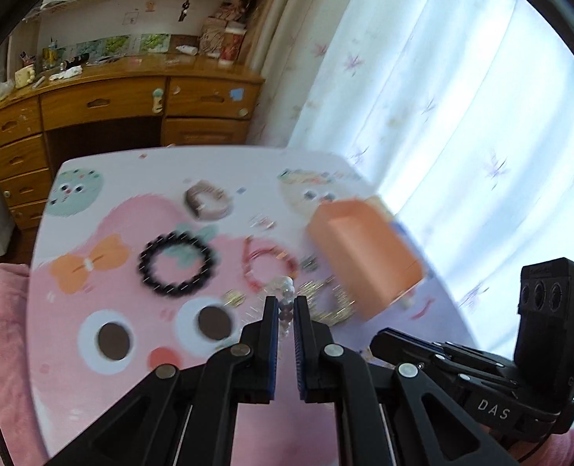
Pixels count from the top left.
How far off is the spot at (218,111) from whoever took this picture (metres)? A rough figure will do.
0.78
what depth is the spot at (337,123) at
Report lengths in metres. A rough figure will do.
0.62
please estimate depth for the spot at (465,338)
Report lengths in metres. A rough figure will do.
0.34
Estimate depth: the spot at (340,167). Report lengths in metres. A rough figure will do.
0.58
